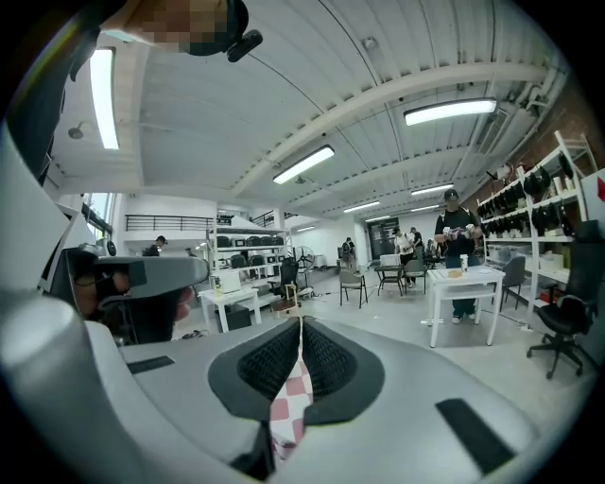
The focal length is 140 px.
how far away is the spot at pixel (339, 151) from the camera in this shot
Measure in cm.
From the viewpoint of this photo, the spot at pixel (339, 151) is 224.4 centimetres away.
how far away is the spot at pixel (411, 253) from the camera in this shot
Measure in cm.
From the viewpoint of this photo, the spot at pixel (411, 253) is 307.0 centimetres away.
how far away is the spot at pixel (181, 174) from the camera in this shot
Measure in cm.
From the viewpoint of this photo, the spot at pixel (181, 174) is 202.5 centimetres away.
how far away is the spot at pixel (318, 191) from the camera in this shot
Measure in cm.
From the viewpoint of this photo, the spot at pixel (318, 191) is 386.4 centimetres away.
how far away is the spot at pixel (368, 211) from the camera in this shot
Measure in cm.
From the viewpoint of this photo, the spot at pixel (368, 211) is 499.6 centimetres away.
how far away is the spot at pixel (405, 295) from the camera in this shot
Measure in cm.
From the viewpoint of this photo, the spot at pixel (405, 295) is 263.9 centimetres away.
